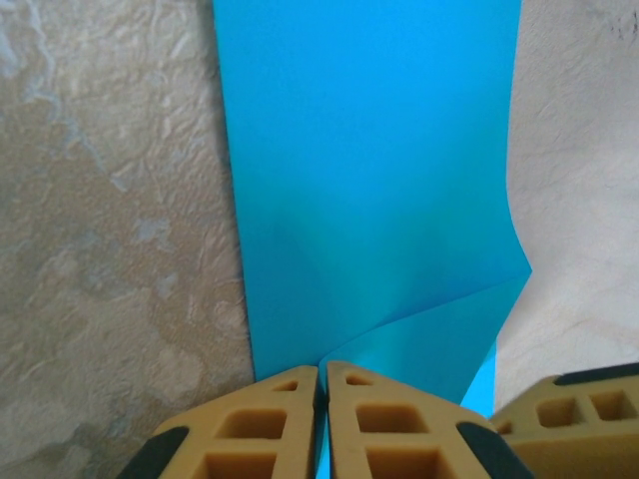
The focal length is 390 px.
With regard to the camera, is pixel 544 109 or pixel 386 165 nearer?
pixel 386 165

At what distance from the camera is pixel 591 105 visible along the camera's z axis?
0.159 m

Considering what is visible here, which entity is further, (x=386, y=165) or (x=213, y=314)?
(x=386, y=165)

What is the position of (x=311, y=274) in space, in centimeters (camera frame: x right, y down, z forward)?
(-0.1, 0.9, 8.8)

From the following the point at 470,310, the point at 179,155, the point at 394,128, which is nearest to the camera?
the point at 179,155

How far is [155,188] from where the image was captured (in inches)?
2.55

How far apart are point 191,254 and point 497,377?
0.136 m

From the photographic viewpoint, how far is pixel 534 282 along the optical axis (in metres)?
0.158

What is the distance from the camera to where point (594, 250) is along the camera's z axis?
19.1cm

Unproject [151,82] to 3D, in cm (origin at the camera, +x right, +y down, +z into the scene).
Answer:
(-2.6, -2.5, 6.2)

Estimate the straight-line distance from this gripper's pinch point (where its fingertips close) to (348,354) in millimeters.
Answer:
10

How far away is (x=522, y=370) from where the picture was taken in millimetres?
166

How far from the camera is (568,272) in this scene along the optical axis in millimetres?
177

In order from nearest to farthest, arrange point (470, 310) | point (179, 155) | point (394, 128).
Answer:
point (179, 155), point (394, 128), point (470, 310)

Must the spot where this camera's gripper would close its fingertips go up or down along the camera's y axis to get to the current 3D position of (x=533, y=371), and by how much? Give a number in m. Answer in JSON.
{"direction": "down", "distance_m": 0.026}

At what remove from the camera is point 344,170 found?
3.48 inches

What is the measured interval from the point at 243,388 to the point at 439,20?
0.323ft

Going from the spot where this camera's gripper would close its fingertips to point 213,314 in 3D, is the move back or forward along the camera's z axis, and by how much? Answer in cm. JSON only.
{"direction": "back", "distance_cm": 1.8}

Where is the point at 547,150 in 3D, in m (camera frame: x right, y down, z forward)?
(0.086, -0.032, 0.143)

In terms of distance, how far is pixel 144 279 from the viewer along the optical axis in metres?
0.066

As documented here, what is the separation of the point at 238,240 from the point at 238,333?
1.9 centimetres

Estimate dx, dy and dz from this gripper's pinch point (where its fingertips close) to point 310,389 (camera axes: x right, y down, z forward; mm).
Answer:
(-2, -4, -17)

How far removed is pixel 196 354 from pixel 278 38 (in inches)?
2.44

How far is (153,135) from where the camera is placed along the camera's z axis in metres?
0.063

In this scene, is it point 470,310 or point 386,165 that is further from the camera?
point 470,310

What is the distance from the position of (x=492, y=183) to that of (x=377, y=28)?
6.6 cm
